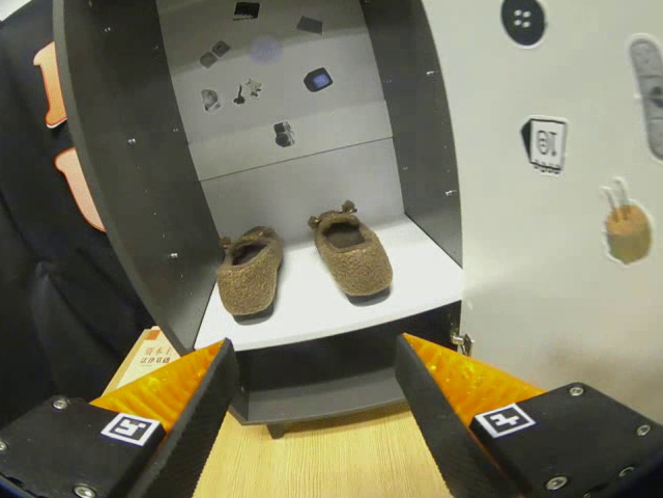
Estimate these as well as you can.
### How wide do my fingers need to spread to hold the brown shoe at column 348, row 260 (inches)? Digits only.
2.7

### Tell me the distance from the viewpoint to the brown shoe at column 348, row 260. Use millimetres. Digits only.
378

